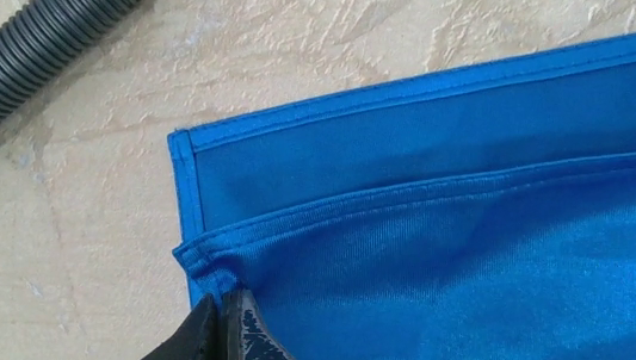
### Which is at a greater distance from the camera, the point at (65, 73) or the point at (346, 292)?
The point at (65, 73)

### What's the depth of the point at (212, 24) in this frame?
~18.6 centimetres

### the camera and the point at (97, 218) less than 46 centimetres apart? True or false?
True

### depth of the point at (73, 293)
~18.5 centimetres

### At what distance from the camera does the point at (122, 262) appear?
~18.3 centimetres

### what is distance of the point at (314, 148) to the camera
~17.0 centimetres

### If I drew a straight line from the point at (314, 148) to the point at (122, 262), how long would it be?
~8.3 centimetres

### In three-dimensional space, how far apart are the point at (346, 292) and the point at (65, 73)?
~13.9 centimetres

